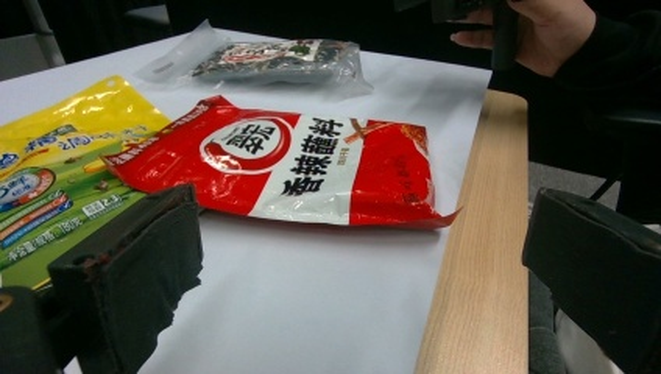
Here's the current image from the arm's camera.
Question: How far are the red seasoning packet at column 300, row 170 and the yellow-green pouch at column 55, row 164 from each other? Report lengths in metres. Just the number.
Answer: 0.156

Question: Is the spot at pixel column 222, row 98 more in the foreground than the yellow-green pouch at column 55, row 164? (yes/no)
Answer: No.

Question: Looking at this photo, is the spot at pixel column 19, row 44 farther from the camera than the red seasoning packet at column 300, row 170? (yes/no)
Answer: Yes.

Question: What is the distance between the camera and the spot at pixel column 348, row 342? Report lengths in metres. Just the number.
Answer: 0.151

Question: Is the spot at pixel column 70, row 165 less than 0.09m away from where the picture was taken? (yes/no)
Answer: No.

Question: Compute the norm of the vector from the spot at pixel column 348, row 342 to the spot at pixel column 222, row 98. Report lengths in metres. Just the number.
Answer: 0.247

Question: Depth-wise, which is further back, the spot at pixel column 172, row 77 or the spot at pixel column 222, row 186?
Answer: spot at pixel column 172, row 77

Question: What's the range from the camera to the spot at pixel column 332, row 192? Report lengths in metres. Just the number.
Answer: 0.205

